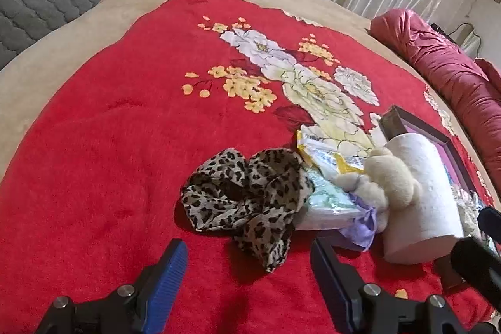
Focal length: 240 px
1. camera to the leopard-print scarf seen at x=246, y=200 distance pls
About 16.7 centimeters.
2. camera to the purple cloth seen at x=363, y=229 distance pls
About 18.3 centimeters.
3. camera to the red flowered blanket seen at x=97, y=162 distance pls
About 16.9 centimeters.
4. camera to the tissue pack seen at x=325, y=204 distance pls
About 16.0 centimeters.
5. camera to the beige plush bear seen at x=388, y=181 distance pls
About 18.4 centimeters.
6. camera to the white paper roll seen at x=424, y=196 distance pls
About 17.6 centimeters.
